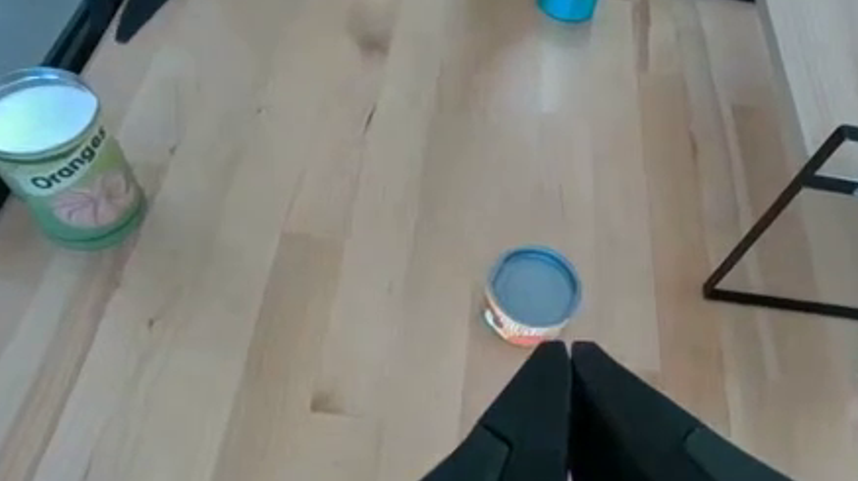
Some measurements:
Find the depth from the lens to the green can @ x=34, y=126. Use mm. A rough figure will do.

357

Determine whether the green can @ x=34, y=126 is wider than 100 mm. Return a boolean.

False

